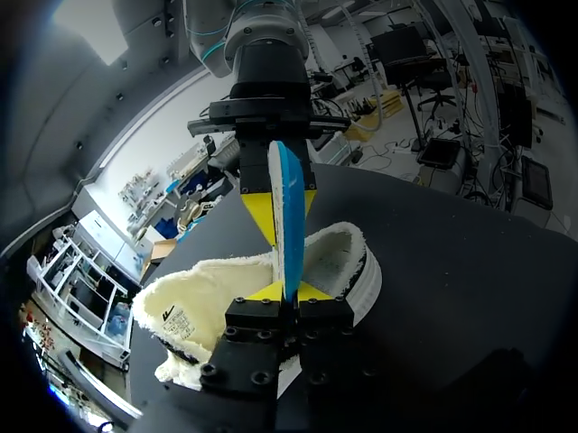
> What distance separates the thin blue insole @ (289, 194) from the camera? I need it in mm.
74
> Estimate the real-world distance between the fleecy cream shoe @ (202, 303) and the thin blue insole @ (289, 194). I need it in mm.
112
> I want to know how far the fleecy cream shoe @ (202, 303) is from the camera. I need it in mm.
122
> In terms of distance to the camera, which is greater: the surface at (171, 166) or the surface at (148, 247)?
surface at (171, 166)
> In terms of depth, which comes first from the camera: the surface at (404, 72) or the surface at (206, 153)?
surface at (404, 72)
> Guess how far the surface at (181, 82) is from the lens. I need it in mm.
3057
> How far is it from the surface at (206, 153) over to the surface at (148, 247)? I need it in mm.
2300
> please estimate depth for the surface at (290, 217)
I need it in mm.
77
